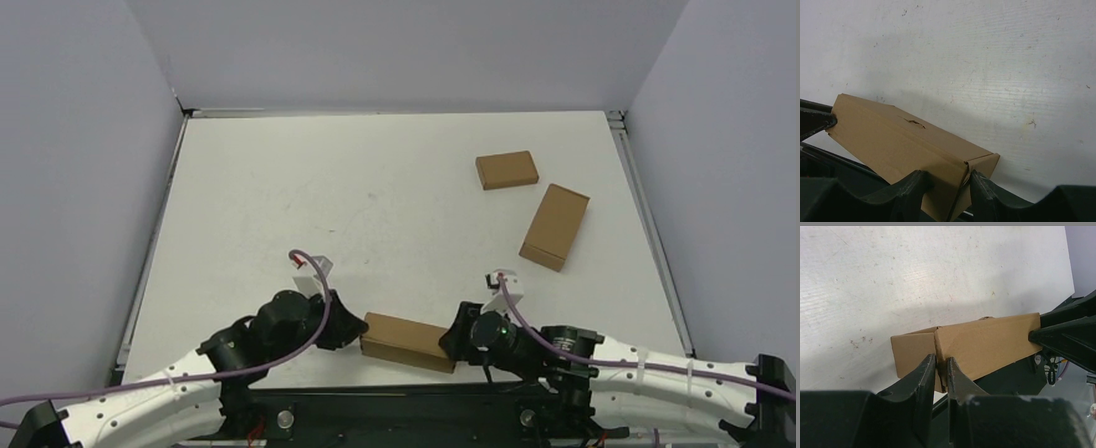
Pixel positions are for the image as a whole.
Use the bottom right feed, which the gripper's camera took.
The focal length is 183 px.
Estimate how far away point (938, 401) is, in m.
0.257
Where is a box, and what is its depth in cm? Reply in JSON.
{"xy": [985, 344], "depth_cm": 17.8}
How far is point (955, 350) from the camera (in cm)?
15.6
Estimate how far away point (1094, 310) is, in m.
0.224
